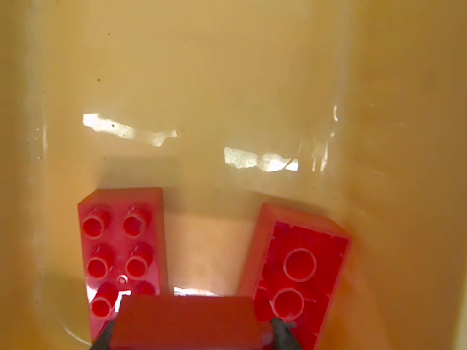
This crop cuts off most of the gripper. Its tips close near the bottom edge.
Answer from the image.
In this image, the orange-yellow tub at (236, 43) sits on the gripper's right.
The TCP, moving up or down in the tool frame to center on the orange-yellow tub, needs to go sixty-seven millimetres up.
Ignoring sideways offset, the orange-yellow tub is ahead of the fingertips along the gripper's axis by eighty millimetres.
